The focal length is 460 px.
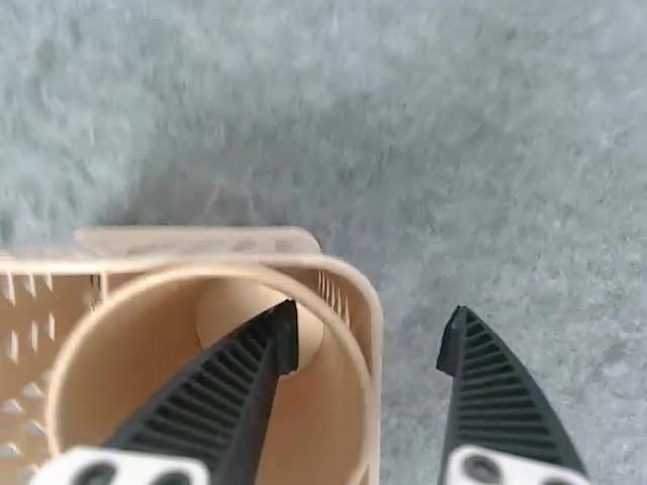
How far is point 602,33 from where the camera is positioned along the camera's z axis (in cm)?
27.9

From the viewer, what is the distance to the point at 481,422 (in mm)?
87

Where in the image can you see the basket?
(193, 239)

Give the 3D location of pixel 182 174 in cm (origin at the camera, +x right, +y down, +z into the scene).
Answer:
(-7.8, -3.6, 26.2)

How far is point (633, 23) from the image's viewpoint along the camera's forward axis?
0.280 meters

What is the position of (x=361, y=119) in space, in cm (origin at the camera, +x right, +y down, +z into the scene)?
(2.5, -6.9, 26.9)

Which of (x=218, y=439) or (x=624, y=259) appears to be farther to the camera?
(x=624, y=259)

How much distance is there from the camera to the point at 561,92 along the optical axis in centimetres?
27.9

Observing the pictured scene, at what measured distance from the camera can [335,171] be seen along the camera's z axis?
10.61 inches

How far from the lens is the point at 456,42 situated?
27.1cm

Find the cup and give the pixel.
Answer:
[153, 384]

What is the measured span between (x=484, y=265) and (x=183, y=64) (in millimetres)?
213

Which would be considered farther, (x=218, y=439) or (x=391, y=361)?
(x=391, y=361)

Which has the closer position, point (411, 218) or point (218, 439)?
point (218, 439)

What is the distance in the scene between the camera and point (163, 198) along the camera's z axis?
0.861 ft

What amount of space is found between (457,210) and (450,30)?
4.15 inches

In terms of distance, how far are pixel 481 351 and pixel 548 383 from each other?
0.222 m

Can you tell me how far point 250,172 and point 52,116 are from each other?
112 millimetres

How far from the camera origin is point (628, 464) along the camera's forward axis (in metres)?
0.304
